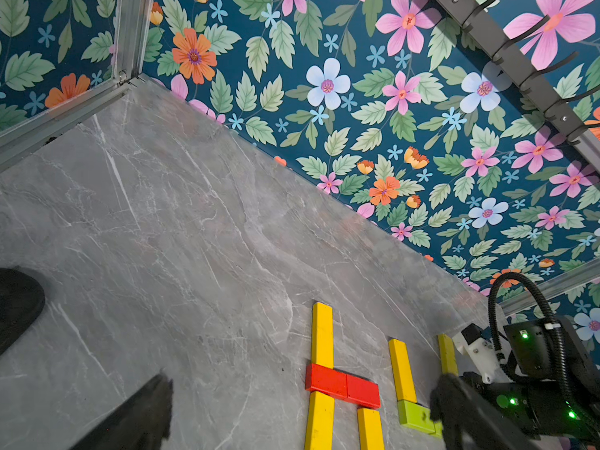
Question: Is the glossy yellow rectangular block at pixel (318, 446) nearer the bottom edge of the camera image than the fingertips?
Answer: Yes.

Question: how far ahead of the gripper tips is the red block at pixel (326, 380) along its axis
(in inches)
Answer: 7.0 in along the approach axis.

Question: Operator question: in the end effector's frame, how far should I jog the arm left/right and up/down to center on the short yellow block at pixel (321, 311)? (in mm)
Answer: Shift 17 mm right and 202 mm down.

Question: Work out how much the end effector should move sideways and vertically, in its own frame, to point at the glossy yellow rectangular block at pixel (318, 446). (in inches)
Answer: It's 0.4 in right and 10.2 in down.

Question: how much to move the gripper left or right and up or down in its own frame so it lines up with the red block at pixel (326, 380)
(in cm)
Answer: Go 2.2 cm right and 24.0 cm down.

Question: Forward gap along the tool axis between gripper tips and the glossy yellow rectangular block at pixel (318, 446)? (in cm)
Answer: Something like 11.4 cm.

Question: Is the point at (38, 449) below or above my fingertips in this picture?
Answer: The point at (38, 449) appears below the fingertips in the picture.

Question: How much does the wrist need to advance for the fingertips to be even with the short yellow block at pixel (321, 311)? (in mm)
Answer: Approximately 262 mm.

